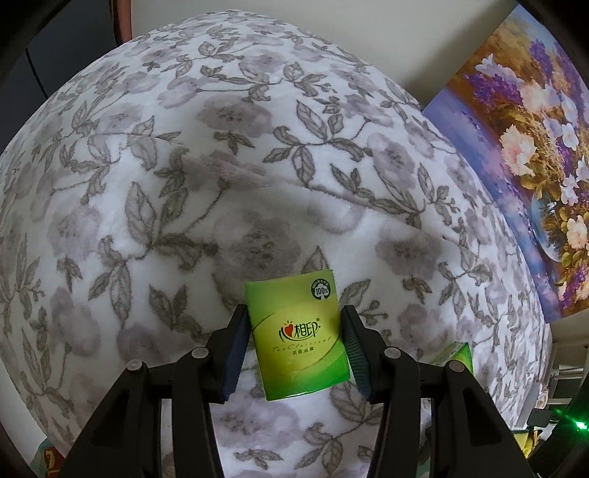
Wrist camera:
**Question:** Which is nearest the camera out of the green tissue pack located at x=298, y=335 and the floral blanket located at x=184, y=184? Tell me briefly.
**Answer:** Should be the green tissue pack.

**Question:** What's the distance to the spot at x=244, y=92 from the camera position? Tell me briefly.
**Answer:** About 19.4 centimetres from the camera.

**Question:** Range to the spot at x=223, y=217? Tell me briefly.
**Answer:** Close to 15.7 centimetres.

